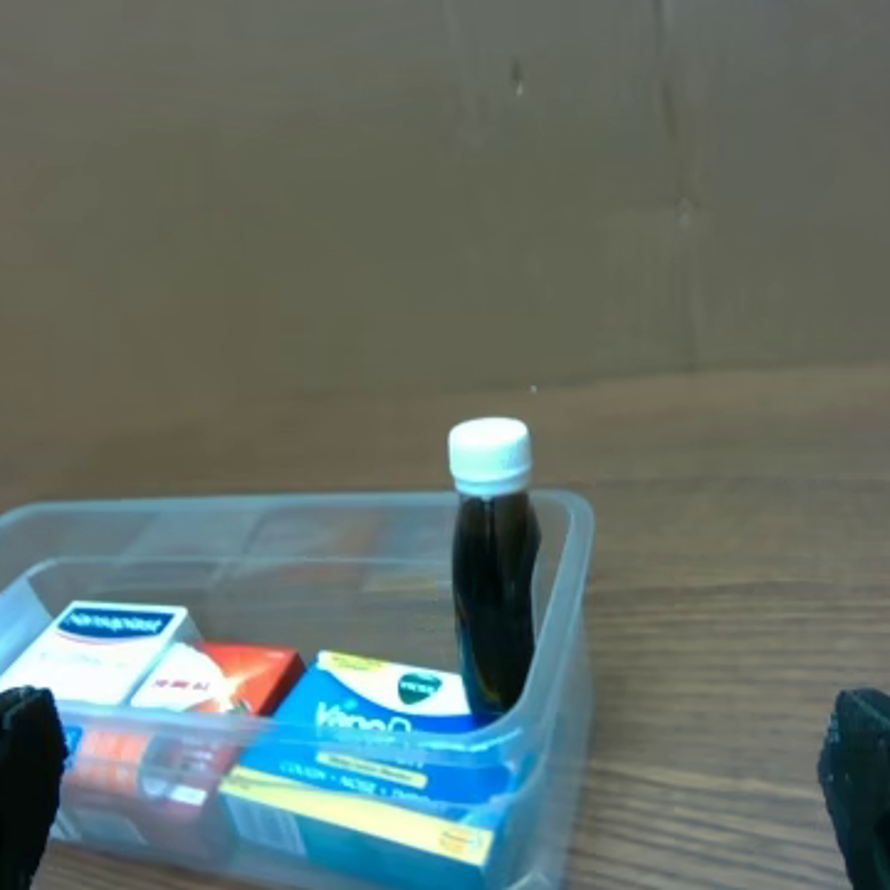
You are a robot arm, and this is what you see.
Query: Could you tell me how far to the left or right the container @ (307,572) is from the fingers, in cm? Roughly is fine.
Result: 6 to the left
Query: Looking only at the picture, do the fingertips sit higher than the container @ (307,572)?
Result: no
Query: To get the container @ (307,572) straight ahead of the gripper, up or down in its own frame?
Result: down
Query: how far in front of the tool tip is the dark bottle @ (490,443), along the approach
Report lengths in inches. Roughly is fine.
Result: 8
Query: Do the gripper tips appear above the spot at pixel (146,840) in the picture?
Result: yes
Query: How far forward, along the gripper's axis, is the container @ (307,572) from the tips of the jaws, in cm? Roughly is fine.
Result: 26
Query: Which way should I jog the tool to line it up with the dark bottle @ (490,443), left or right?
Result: right
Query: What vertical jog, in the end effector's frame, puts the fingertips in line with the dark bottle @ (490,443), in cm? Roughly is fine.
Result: 5 down
